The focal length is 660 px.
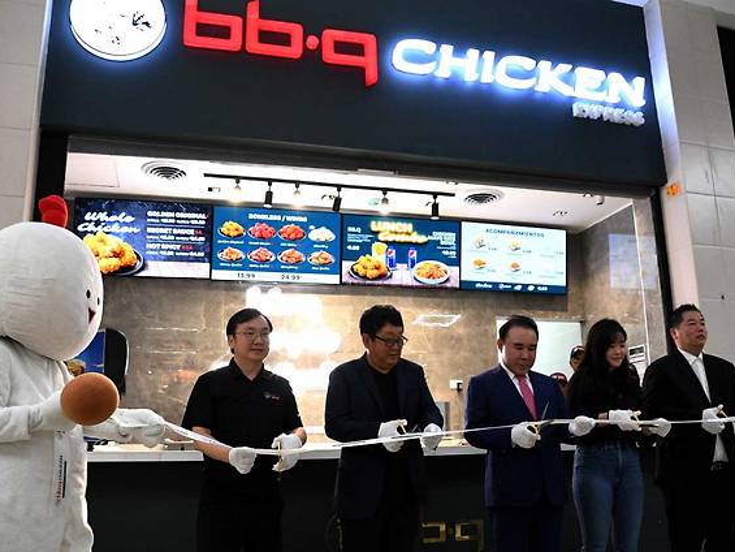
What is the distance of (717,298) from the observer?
17.4ft

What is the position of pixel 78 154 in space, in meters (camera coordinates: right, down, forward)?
(-2.07, -0.87, 4.65)

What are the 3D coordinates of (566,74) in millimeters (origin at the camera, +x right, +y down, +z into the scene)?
(1661, -1679, 5561)

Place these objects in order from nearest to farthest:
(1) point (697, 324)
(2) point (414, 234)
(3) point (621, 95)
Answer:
(1) point (697, 324)
(3) point (621, 95)
(2) point (414, 234)

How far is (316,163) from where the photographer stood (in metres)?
4.92

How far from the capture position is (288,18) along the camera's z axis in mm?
4905

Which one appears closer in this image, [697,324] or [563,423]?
[563,423]

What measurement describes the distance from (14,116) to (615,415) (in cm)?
396

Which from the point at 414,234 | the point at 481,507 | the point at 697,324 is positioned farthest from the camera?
the point at 414,234

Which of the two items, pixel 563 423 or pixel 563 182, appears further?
pixel 563 182

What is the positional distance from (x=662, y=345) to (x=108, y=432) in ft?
15.3

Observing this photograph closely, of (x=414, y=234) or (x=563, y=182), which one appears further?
(x=414, y=234)

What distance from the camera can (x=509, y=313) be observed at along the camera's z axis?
304 inches

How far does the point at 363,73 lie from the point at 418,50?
0.50 metres

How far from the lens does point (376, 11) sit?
5.17m

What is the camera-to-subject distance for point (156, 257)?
6.47 meters

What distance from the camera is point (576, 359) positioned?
610 cm

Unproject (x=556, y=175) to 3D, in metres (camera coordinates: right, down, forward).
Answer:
(1.53, -0.82, 5.39)

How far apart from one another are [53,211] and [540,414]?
8.04 feet

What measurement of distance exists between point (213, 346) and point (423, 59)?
3.59m

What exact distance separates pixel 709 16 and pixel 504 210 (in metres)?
2.53

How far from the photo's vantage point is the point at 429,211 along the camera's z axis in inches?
281

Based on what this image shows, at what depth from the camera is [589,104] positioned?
553 centimetres
